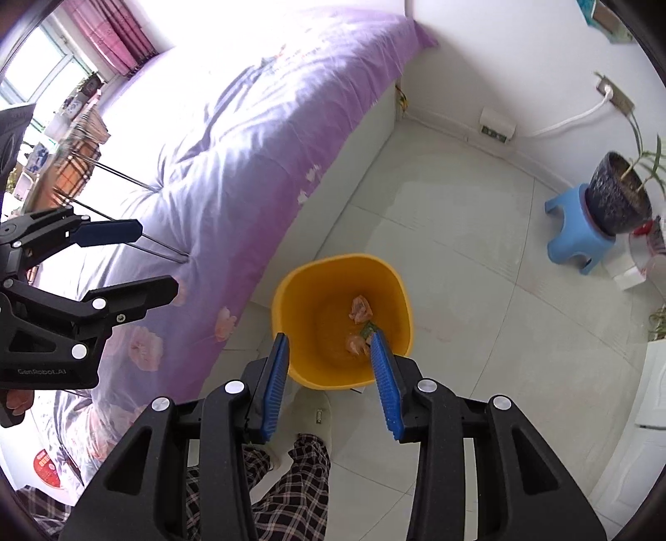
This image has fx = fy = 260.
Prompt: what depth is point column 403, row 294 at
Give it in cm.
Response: It's about 39.0 centimetres away.

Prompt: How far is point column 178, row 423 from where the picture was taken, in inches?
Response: Close to 2.5 inches.

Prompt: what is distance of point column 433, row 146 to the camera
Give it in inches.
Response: Close to 35.0 inches.

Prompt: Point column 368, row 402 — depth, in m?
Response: About 0.681 metres from the camera.

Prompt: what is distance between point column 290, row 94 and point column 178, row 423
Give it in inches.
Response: Straight line: 20.9 inches.

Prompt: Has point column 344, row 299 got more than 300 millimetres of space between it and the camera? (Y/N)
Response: Y

